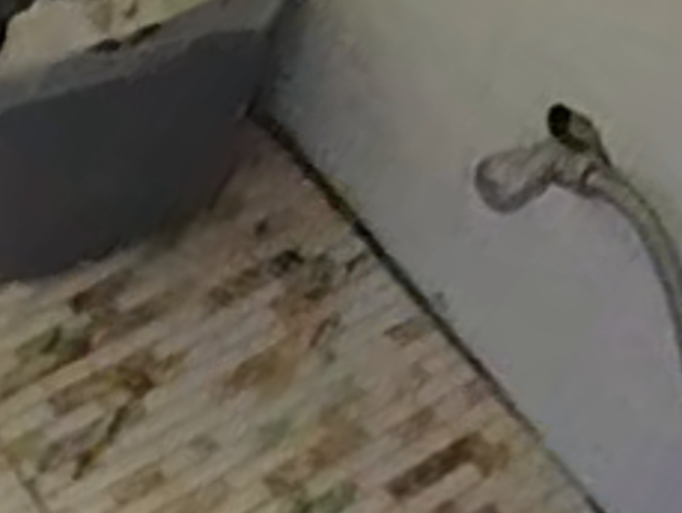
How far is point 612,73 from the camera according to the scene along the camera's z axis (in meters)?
1.011

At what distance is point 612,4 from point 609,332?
0.244 metres

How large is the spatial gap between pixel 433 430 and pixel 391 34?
261mm

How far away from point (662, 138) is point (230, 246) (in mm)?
353

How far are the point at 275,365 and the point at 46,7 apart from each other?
0.936ft

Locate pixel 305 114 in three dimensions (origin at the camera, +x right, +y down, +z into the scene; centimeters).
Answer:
(-2.5, -10.0, 119.7)

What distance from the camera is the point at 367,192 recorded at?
1196mm

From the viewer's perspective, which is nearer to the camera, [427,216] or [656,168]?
[656,168]

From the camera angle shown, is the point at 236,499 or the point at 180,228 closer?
the point at 236,499

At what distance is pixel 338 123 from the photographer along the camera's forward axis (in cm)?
117.0

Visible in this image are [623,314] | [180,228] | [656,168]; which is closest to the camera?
[656,168]

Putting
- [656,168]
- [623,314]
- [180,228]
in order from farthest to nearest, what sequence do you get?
1. [180,228]
2. [623,314]
3. [656,168]

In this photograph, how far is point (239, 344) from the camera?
116.5cm

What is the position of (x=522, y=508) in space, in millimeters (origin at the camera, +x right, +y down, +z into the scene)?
(114, 159, 1094)

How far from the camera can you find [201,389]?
1137mm

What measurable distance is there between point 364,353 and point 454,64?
0.212 metres

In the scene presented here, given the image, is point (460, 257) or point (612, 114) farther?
point (460, 257)

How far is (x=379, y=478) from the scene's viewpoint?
3.665ft

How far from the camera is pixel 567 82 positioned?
1028 mm

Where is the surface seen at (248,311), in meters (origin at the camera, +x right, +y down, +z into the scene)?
(-0.064, 0.038, 1.181)

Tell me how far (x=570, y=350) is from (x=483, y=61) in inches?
8.82

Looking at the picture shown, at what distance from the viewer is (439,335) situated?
1.151 meters

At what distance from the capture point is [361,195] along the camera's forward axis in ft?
3.942
